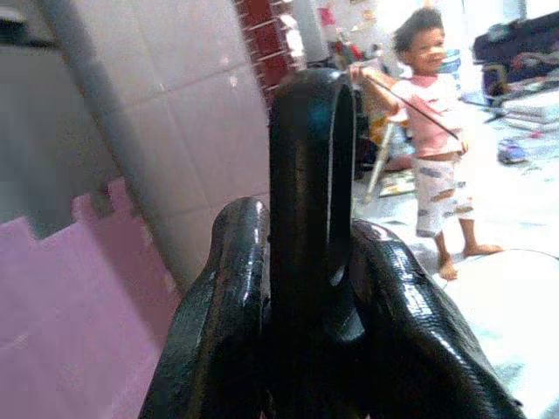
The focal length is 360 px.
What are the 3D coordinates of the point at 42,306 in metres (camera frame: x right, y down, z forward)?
(-0.295, 0.120, 0.428)

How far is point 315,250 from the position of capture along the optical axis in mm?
63

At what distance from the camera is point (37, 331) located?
0.413 meters

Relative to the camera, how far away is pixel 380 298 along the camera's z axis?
64 mm

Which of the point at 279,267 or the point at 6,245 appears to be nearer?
the point at 279,267

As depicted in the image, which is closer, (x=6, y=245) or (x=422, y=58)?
(x=6, y=245)

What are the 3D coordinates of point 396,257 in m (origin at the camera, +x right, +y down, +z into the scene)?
(0.022, 0.010, 0.071)

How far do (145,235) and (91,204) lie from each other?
13.4 centimetres

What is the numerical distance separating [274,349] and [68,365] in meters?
0.484

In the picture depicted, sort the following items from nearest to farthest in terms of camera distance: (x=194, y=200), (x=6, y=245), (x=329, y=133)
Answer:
(x=329, y=133) → (x=6, y=245) → (x=194, y=200)

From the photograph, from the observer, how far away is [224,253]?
0.074m

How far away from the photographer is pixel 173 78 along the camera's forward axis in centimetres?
64.4

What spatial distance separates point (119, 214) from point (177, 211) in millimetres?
154

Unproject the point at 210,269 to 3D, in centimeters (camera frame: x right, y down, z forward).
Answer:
(-1.5, 1.2, 7.1)

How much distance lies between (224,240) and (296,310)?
2.4 cm

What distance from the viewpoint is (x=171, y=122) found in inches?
26.73

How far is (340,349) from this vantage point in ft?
0.211

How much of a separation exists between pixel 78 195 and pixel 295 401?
57.7 centimetres

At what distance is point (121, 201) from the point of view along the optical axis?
645 millimetres

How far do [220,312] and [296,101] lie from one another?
3.9cm

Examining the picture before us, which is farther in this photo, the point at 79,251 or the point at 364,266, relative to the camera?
the point at 79,251

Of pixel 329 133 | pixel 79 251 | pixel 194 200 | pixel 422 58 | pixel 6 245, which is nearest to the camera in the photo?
pixel 329 133

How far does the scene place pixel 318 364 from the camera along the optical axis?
6.4 cm
